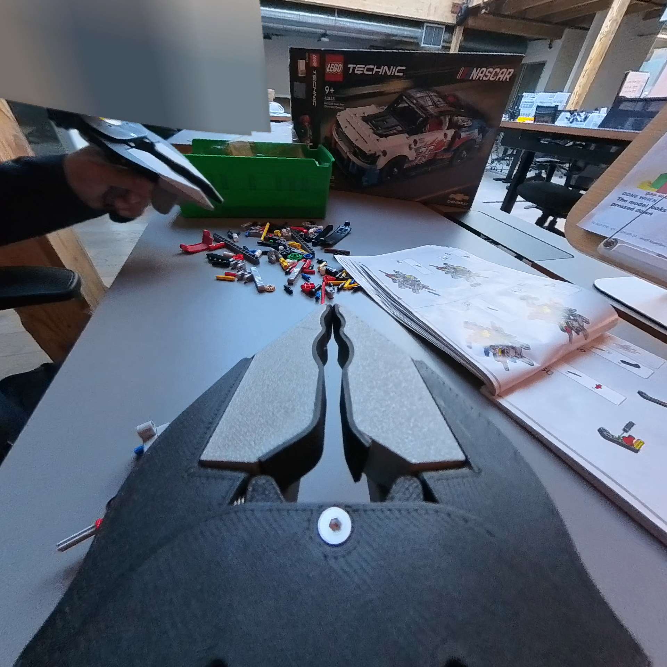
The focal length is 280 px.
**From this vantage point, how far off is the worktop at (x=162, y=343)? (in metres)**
I'd say 0.26 metres.

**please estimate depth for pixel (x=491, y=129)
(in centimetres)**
57 centimetres or so.

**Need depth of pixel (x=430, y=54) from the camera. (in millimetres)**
The camera is 534 millimetres from pixel (x=430, y=54).

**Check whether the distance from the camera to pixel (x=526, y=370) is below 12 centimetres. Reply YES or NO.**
NO

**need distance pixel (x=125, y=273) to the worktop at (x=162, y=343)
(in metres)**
That's roughly 0.16 metres.

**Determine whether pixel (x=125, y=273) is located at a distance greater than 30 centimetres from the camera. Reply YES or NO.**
YES

